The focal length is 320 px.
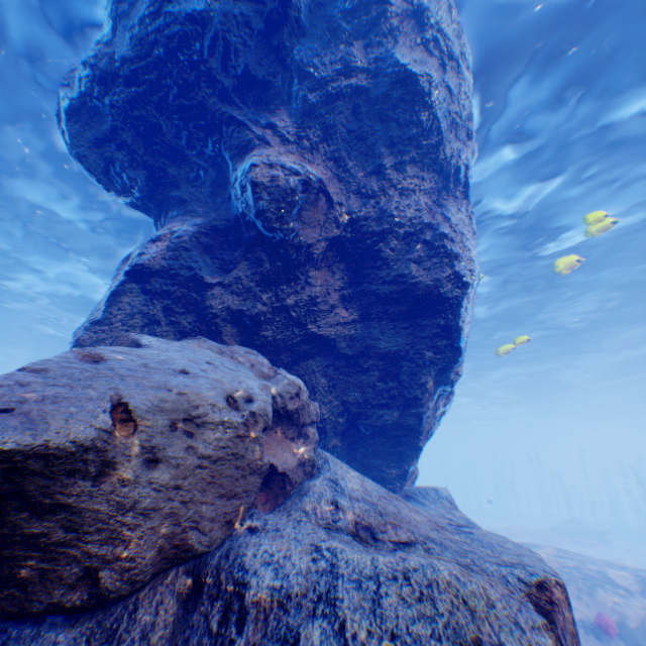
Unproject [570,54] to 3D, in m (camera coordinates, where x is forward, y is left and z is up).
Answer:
(7.29, -5.60, 6.07)

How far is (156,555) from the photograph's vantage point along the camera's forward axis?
7.02ft

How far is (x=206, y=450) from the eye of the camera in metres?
2.63

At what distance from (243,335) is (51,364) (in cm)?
282

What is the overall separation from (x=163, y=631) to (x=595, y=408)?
168ft

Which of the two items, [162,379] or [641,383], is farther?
[641,383]

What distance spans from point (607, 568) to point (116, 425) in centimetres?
1336

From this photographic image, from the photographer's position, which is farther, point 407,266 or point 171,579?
point 407,266

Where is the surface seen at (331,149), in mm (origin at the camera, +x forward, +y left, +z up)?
(5309, -141, 2845)

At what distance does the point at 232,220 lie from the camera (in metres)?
5.01

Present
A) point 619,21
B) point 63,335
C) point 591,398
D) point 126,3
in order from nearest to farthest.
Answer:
1. point 126,3
2. point 619,21
3. point 63,335
4. point 591,398

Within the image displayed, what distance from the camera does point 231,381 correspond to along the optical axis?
3.33 metres

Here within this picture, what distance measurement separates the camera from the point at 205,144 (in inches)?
210

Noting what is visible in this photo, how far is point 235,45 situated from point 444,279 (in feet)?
15.4

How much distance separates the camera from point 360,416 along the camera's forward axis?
592cm

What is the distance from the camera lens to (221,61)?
4.73m

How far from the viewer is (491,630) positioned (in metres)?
1.72

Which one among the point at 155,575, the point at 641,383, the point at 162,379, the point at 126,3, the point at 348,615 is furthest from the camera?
the point at 641,383

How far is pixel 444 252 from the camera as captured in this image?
532 cm

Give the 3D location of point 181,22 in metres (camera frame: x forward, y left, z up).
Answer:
(4.36, 1.91, 4.05)

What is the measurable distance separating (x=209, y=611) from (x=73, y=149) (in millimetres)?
6187

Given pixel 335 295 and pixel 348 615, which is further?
pixel 335 295

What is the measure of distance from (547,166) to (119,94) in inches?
441
